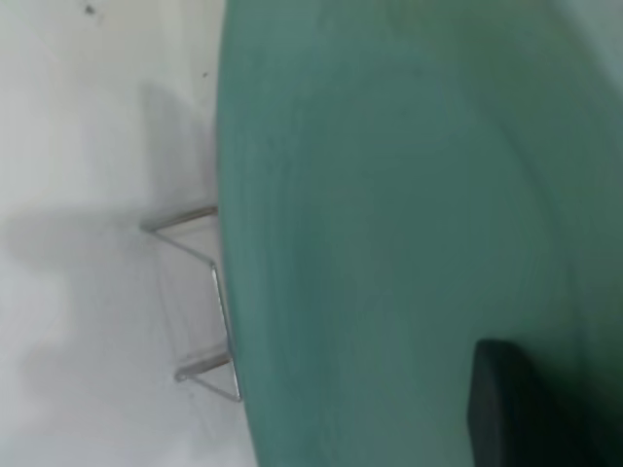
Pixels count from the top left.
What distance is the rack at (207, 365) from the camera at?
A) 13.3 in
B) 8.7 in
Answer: A
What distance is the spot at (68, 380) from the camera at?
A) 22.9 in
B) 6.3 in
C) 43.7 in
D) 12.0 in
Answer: D
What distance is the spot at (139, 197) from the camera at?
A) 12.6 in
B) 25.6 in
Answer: A
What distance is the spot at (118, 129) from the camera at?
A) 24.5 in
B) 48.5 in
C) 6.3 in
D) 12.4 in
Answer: D
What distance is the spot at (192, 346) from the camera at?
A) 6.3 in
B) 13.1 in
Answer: B
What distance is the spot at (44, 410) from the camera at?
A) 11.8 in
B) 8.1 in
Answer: A
